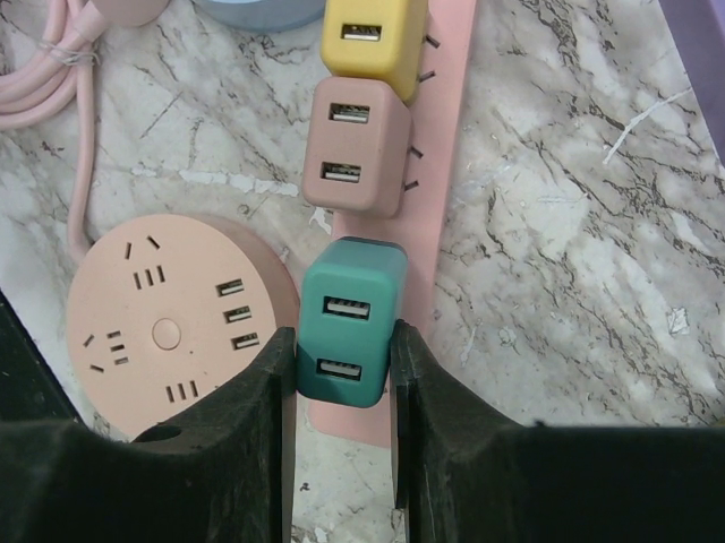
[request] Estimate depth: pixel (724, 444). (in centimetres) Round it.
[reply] Roughly 3cm.
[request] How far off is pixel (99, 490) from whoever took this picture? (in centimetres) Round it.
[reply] It's 4cm away.
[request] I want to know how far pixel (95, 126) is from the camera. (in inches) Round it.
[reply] I'd estimate 10in.
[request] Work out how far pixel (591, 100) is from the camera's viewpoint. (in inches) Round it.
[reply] I'd estimate 8in.
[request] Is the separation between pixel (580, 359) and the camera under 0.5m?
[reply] Yes
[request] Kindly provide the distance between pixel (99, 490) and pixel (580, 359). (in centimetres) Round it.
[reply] I'd say 21cm.
